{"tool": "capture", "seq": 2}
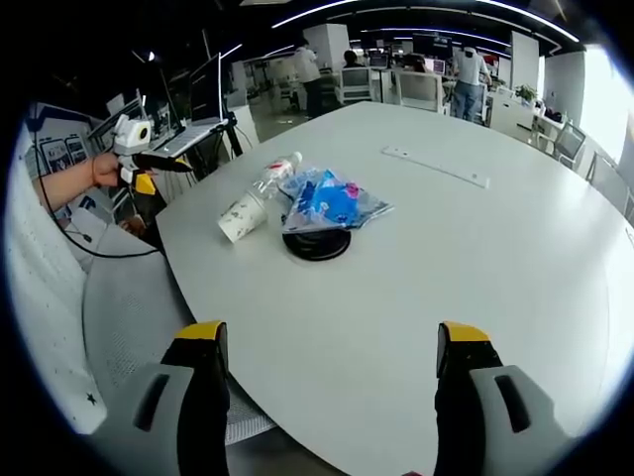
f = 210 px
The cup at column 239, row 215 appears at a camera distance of thirty-four centimetres.
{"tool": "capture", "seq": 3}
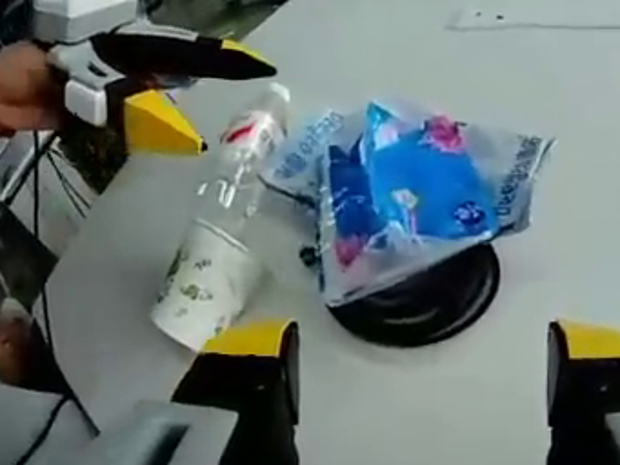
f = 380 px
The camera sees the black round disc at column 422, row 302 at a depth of twenty-two centimetres.
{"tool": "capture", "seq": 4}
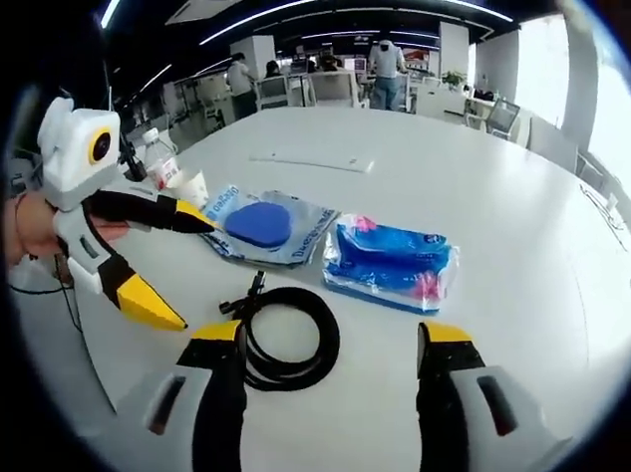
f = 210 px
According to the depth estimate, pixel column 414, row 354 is fifteen centimetres from the camera.
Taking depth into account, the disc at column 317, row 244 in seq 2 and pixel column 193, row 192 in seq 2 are forty-nine centimetres apart.
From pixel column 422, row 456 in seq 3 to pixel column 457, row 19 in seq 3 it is forty-eight centimetres.
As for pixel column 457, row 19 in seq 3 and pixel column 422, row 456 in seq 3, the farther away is pixel column 457, row 19 in seq 3.
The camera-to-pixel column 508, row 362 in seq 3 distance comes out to eighteen centimetres.
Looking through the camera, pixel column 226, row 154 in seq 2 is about one hundred eighty-nine centimetres away.
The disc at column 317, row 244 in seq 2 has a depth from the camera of thirty-two centimetres.
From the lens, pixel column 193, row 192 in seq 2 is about fifty-five centimetres away.
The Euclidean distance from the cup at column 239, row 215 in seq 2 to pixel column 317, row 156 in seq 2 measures thirty-one centimetres.
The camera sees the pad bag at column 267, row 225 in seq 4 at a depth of twenty-eight centimetres.
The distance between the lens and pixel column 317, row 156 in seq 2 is fifty-six centimetres.
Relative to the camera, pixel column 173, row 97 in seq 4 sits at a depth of three hundred forty-seven centimetres.
